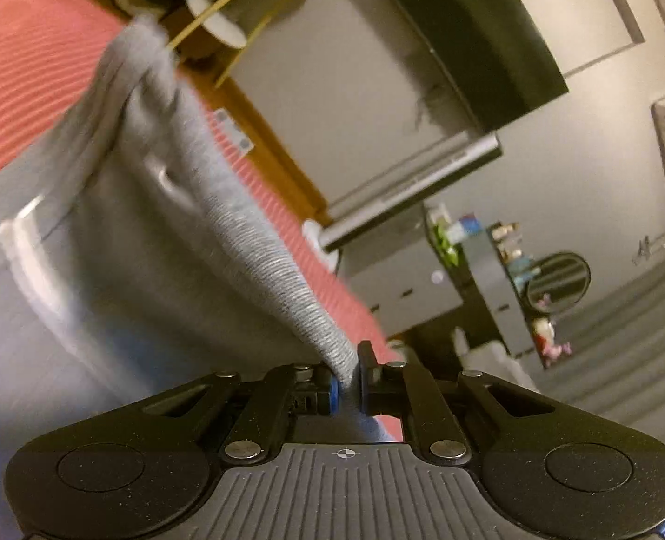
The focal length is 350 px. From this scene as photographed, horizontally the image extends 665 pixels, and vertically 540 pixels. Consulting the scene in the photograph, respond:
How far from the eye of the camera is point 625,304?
5.248 feet

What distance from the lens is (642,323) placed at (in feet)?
4.639

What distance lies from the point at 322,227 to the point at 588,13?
1.895 metres

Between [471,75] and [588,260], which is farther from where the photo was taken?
[588,260]

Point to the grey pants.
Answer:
(167, 255)

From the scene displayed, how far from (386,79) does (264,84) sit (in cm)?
60.2

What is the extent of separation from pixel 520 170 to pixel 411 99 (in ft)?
2.129

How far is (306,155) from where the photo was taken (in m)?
1.737

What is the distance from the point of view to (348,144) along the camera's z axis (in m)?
1.687

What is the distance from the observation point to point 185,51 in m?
1.307

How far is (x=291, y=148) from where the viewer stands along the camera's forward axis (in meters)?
1.722

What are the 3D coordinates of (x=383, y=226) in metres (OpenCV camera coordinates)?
(0.244, -0.207, 1.646)

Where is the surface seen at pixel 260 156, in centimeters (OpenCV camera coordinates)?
(-36.3, -56.6, 166.1)

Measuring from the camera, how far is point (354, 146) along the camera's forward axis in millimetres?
1688

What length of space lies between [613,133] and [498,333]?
1.282 meters

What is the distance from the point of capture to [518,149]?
146.9 cm
